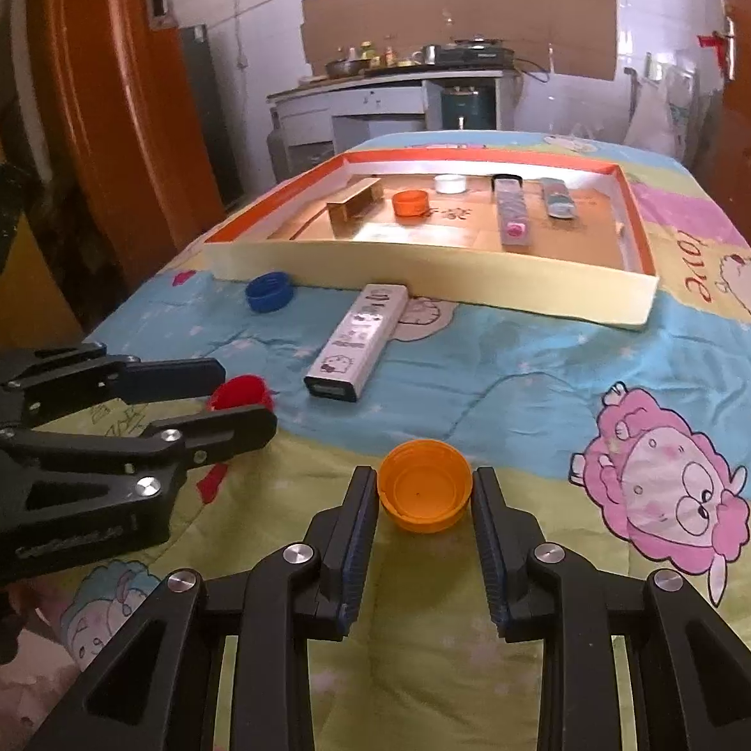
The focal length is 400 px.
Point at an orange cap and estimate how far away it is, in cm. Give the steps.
Position in the image: (426, 479)
Endpoints: (424, 439), (424, 532)
Apparent span = 532 − 439 = 93 px
True span ≈ 2.9 cm
Depth = focal length × true span ÷ apparent span = 400 × 2.9 ÷ 93 = 12.5 cm
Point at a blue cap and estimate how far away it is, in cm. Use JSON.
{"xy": [269, 291], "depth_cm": 24.0}
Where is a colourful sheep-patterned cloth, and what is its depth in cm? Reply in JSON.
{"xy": [691, 444], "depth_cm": 13.5}
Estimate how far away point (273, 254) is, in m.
0.23
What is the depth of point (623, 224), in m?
0.26
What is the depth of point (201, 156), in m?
0.32
